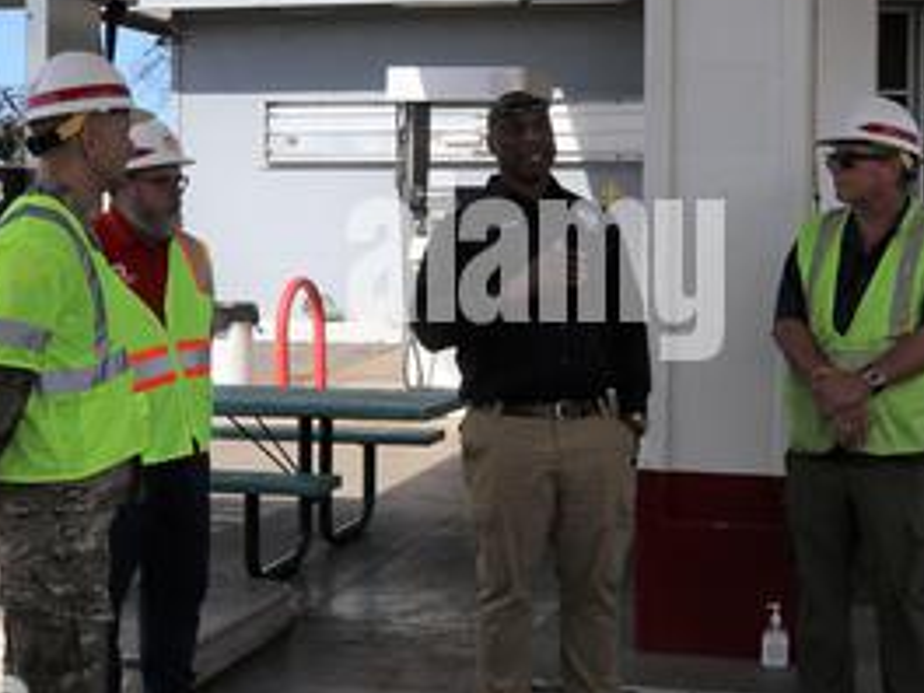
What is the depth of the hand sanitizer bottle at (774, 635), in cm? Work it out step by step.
Endpoints: (774, 600), (774, 669)
Actual span ~ 23.1 cm
Apparent span = 669 - 600 = 69 px
Focal length ~ 1560 px
Distance = focal length * actual span / apparent span = 1560 * 23.1 / 69 = 522.3 cm
